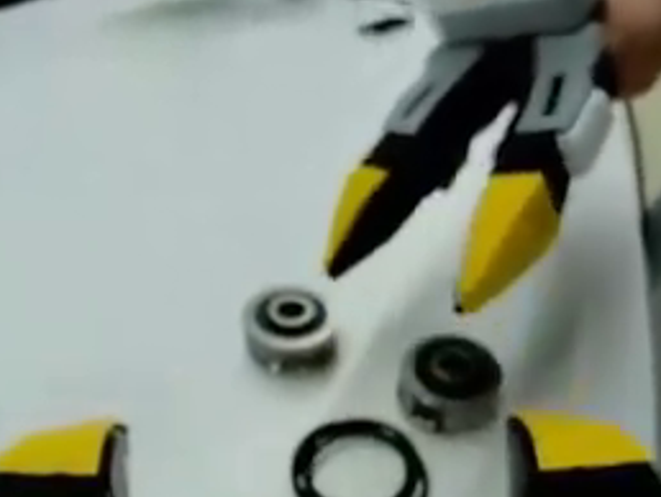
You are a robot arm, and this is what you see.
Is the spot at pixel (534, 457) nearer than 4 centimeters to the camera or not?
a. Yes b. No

b.

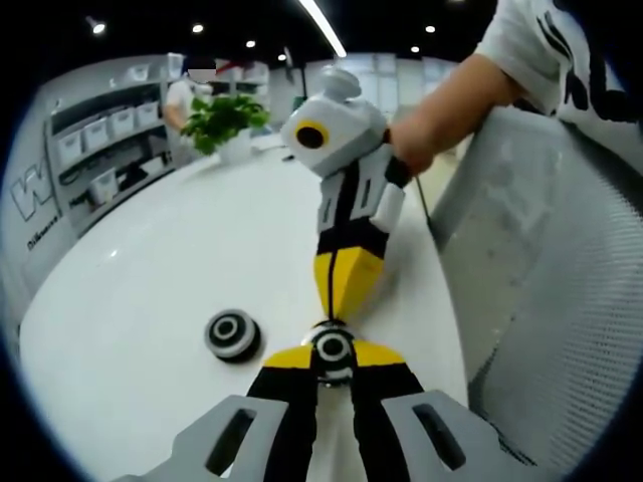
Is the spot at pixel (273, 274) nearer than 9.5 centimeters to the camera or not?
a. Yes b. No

b.

